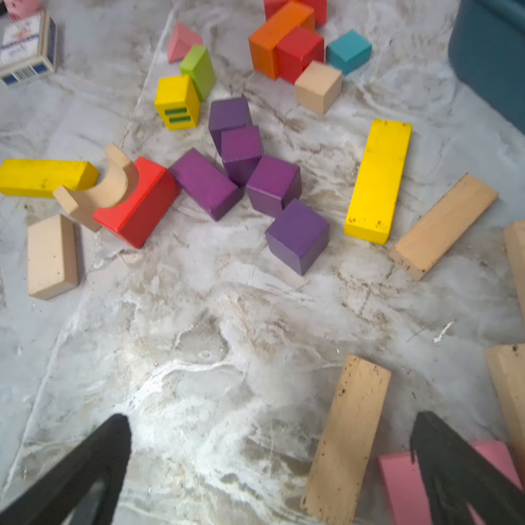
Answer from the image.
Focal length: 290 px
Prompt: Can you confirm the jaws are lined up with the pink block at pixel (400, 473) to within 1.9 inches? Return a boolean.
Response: False

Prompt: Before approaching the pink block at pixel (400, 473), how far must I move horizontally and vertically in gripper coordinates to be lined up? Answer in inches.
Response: 2.4 inches right and 2.4 inches down.

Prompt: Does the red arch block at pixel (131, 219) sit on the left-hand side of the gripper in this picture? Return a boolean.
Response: True

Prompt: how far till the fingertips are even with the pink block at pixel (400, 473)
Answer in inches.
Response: ~0.9 inches.

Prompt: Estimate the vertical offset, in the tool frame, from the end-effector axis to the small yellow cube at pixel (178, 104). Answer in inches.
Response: 3.4 inches up.

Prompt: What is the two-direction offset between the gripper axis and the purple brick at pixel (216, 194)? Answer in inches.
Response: 1.8 inches left and 1.2 inches up.

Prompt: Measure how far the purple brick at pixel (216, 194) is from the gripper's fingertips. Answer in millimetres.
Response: ~165 millimetres.

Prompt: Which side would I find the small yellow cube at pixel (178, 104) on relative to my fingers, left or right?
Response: Left.

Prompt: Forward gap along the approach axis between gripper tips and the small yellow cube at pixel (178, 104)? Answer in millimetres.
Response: ~214 millimetres.

